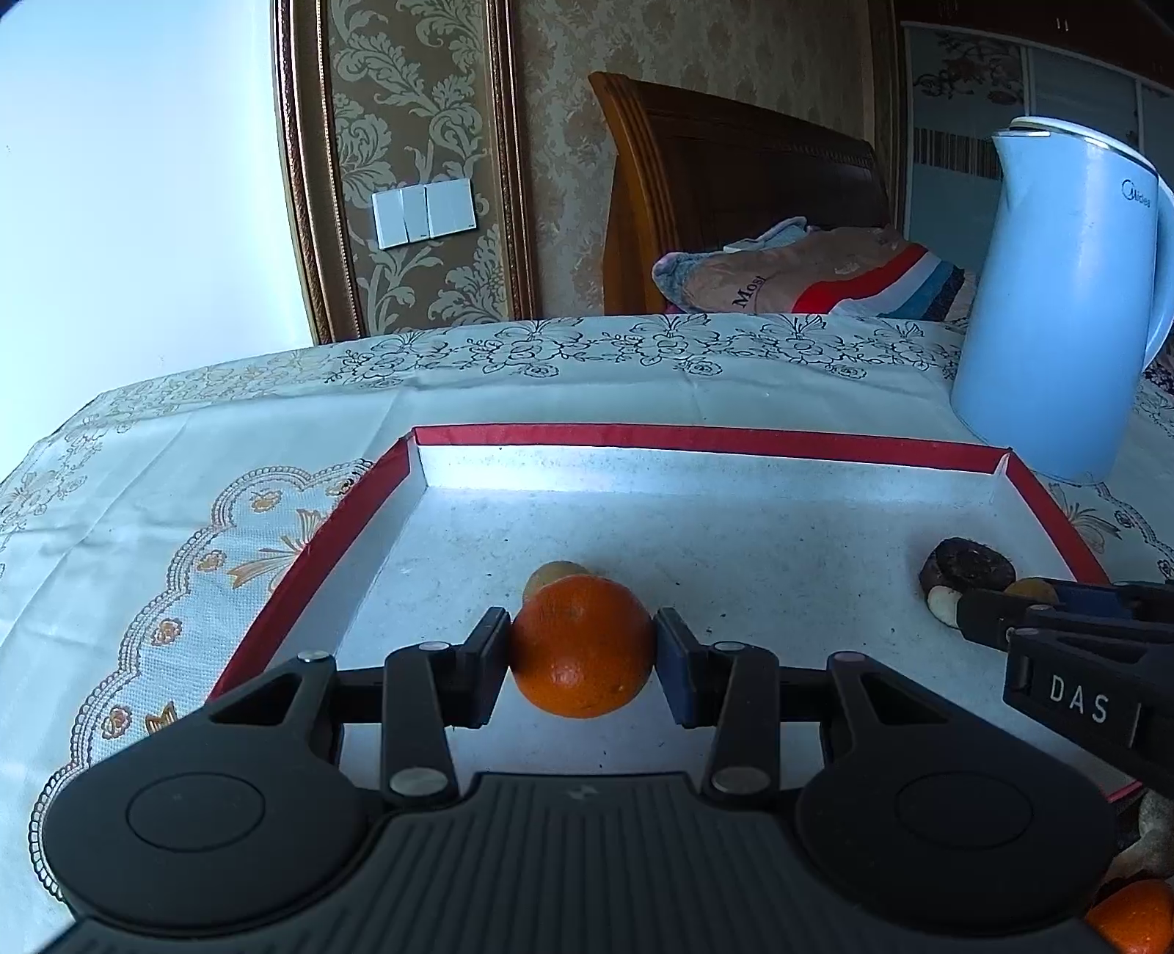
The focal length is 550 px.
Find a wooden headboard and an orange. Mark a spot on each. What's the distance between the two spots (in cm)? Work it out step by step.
Wooden headboard: at (706, 170), depth ≈ 108.8 cm
Orange: at (580, 641), depth ≈ 13.2 cm
Difference in the image plane ≈ 82.0 cm
Depth difference = 108.8 − 13.2 = 95.6 cm
Distance = √(difference in the image plane² + depth difference²) = √(82.0² + 95.6²) = 125.9 cm
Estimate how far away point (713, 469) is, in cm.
25.4
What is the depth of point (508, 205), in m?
0.858
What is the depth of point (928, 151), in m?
2.399
